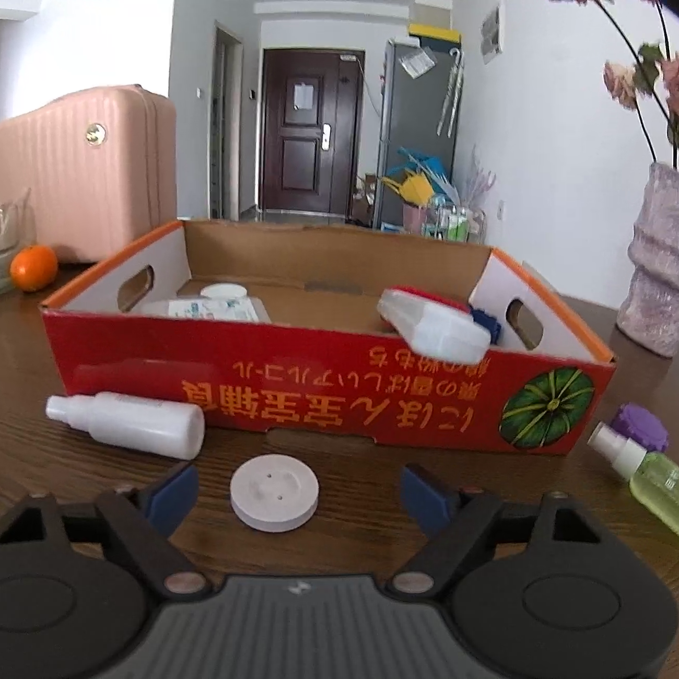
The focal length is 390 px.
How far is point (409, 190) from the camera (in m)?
2.28
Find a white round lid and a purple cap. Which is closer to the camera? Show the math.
White round lid: at (274, 491), depth ≈ 17.2 cm
Purple cap: at (634, 423), depth ≈ 20.5 cm
Comparison: 17.2 < 20.5
Closer to the camera: white round lid
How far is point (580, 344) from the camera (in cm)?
19.9
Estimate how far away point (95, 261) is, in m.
0.44
